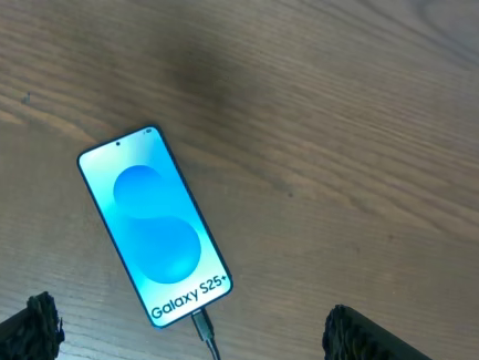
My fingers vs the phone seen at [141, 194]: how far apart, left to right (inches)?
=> left 1.7 inches
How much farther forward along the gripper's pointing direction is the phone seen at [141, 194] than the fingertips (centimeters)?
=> ~20.2 centimeters
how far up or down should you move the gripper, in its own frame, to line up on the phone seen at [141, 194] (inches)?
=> down 2.2 inches
